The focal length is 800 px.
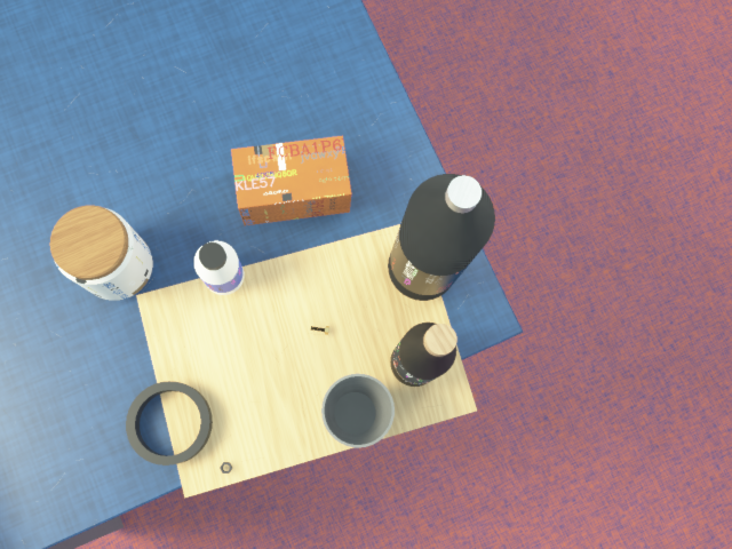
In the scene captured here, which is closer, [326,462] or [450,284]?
[450,284]

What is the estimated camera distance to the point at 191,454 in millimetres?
929

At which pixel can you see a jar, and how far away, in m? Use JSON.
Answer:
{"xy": [101, 253], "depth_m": 0.868}

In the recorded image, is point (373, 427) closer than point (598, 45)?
Yes

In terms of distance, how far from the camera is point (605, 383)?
1.807m

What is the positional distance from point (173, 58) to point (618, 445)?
1.278 metres

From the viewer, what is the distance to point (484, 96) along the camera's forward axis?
76.16 inches

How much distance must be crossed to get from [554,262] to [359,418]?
1.016m

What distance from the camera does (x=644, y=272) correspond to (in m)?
1.865

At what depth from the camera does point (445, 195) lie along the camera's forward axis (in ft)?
2.375

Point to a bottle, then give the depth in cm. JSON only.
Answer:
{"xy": [219, 268], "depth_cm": 89.5}

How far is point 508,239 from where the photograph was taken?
1.864m

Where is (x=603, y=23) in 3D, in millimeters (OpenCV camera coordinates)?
(591, -625, 1991)

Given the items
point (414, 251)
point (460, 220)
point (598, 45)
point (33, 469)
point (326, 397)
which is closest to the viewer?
point (460, 220)

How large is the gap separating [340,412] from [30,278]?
41.6 centimetres

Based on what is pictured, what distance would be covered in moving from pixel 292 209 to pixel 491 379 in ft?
3.126

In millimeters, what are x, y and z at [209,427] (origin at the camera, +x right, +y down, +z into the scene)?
(-184, 180, 942)

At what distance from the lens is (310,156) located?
956 millimetres

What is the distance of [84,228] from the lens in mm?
873
